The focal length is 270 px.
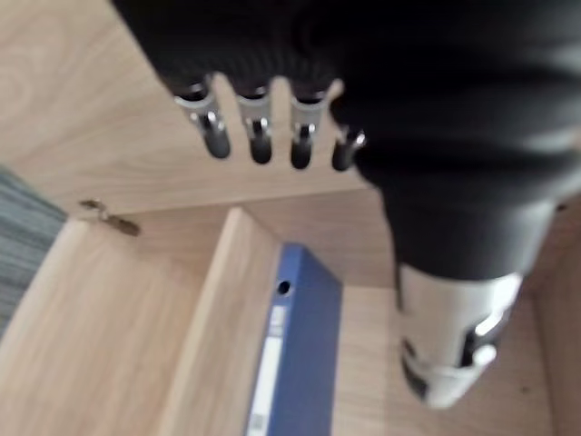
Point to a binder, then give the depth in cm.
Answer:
(296, 353), 40.5 cm

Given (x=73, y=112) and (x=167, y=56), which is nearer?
(x=167, y=56)

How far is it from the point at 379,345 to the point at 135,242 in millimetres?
553

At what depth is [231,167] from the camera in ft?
0.916

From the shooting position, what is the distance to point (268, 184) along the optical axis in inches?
11.30

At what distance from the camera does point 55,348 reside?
48.9 cm

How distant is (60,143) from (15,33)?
135mm

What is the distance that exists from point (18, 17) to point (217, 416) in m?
0.415

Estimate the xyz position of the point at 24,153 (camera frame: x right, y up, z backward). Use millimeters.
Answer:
(-376, 97, -377)

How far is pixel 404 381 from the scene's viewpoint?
1.555 ft

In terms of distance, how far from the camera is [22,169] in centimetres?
41.9

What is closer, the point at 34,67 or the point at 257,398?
the point at 34,67

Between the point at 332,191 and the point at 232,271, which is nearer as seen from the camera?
the point at 332,191

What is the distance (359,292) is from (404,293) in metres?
0.523

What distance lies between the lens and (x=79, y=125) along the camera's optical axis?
0.295 m

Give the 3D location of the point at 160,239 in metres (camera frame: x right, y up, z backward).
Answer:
(-0.267, -0.030, -0.535)

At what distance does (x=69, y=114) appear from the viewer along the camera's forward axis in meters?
0.286

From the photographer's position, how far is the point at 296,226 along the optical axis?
1.204 ft
